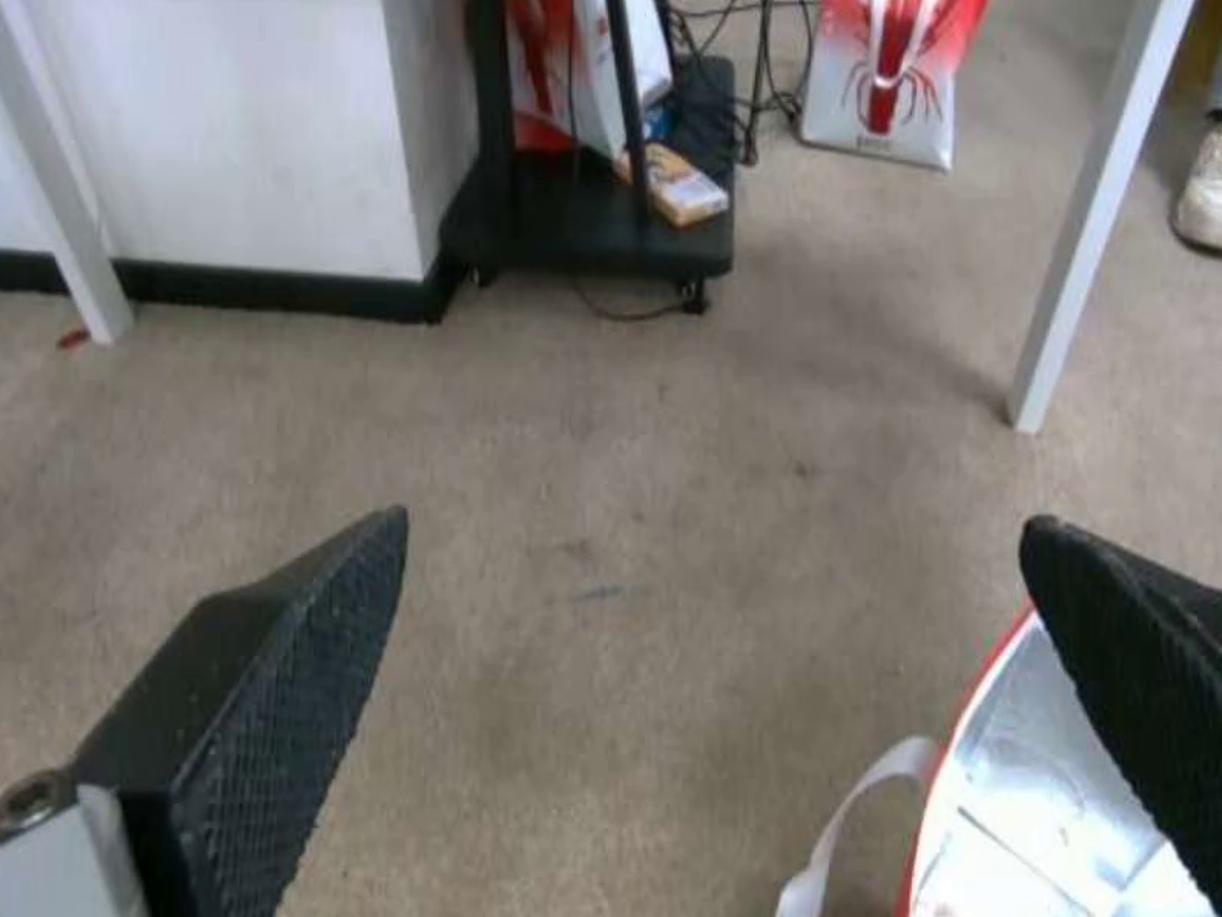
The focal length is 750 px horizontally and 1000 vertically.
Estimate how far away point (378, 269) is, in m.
0.99
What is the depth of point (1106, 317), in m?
1.08
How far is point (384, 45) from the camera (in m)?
0.84
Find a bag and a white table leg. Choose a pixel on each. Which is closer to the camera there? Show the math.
Bag: at (903, 6), depth: about 125.3 cm
White table leg: at (1122, 152), depth: about 72.6 cm
Compare the depths: 72.6 < 125.3
Closer: white table leg
